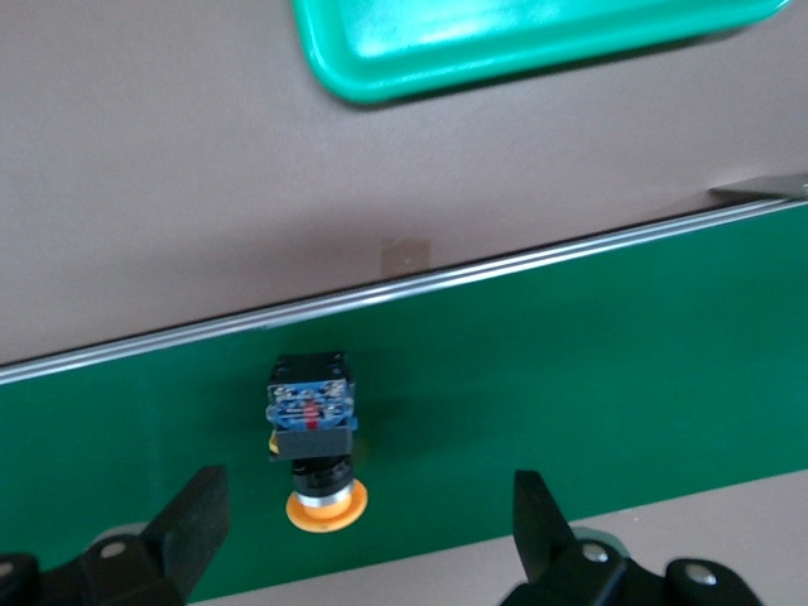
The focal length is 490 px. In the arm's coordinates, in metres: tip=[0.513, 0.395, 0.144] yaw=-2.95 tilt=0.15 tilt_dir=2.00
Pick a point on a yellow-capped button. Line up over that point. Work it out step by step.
Yellow-capped button: pixel (311, 434)
Where the gripper would land: (377, 386)
Gap right in the picture ≈ -0.025 m
Gap up in the picture ≈ 0.002 m
Picture right, in the arm's axes = (cos(yaw), sin(yaw)) = (cos(-2.95), sin(-2.95)) = (-0.982, -0.190)
Picture up, in the arm's axes = (-sin(yaw), cos(yaw)) = (0.190, -0.982)
Move = gap right * picture right + gap up * picture up = -0.025 * (-0.982, -0.190) + 0.002 * (0.190, -0.982) = (0.025, 0.003) m
Target = tip + move = (0.513, 0.395) + (0.025, 0.003) = (0.538, 0.398) m
Distance to move = sqrt(0.025^2 + 0.003^2) = 0.025 m
Lined up before the move (within 0.02 m)? 0.025 >= 0.02, so no
